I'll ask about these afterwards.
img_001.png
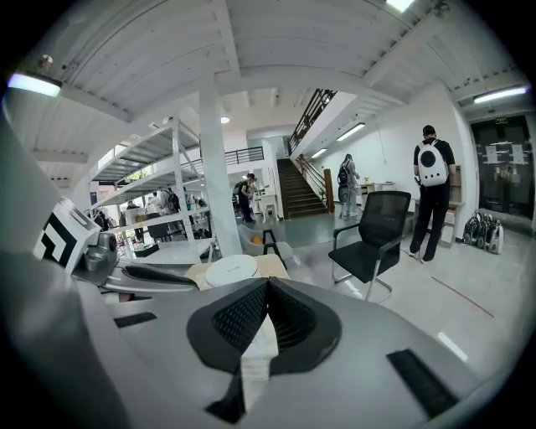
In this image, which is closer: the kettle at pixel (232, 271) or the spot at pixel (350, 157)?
The kettle at pixel (232, 271)
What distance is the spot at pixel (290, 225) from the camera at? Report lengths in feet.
9.5 ft
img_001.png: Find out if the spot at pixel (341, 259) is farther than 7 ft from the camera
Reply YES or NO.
NO
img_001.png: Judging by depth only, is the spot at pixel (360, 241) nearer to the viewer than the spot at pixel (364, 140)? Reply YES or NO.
YES
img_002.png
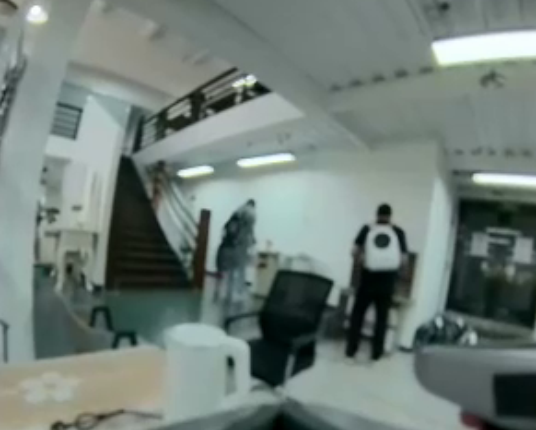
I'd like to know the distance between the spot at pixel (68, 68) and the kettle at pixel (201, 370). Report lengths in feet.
25.4 ft
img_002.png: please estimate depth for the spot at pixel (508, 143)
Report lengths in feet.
9.4 ft
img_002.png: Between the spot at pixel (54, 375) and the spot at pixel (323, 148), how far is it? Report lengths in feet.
13.9 ft
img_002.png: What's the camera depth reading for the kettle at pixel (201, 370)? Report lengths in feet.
1.7 ft
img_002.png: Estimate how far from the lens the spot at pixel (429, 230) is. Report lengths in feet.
10.3 ft
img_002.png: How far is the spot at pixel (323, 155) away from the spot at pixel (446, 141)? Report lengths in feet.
5.8 ft
